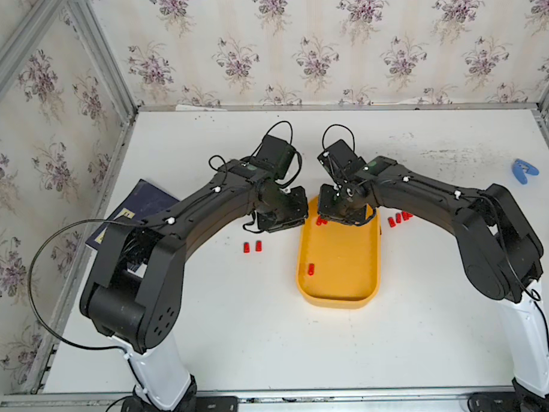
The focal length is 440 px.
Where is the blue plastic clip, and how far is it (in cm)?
(520, 168), 108.4 cm
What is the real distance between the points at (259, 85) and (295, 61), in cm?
12.8
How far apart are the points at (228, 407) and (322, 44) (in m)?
0.820
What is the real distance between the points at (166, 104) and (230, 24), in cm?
33.3
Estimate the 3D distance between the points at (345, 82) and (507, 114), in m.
0.472
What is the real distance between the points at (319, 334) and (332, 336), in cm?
2.6
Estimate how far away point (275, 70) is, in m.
1.177
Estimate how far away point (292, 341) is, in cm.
83.8
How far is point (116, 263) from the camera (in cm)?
48.2
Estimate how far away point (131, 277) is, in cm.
50.4
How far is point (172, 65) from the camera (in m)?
1.162
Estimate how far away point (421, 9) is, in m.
1.054
